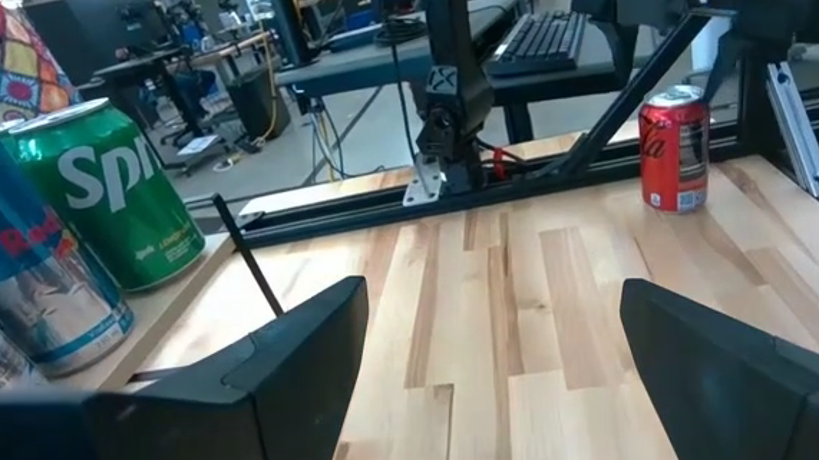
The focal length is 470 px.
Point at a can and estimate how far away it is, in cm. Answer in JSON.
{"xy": [86, 161], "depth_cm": 27.6}
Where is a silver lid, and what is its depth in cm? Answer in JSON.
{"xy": [683, 95], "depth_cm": 44.5}
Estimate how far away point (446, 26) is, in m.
0.506
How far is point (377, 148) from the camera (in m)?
3.402
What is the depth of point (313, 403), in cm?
7.5
